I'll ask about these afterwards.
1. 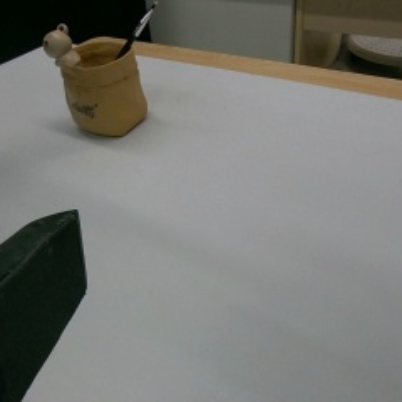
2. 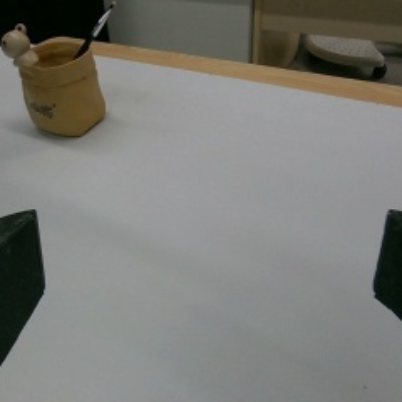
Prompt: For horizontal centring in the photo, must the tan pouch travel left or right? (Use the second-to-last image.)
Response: right

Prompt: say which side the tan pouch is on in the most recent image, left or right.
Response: left

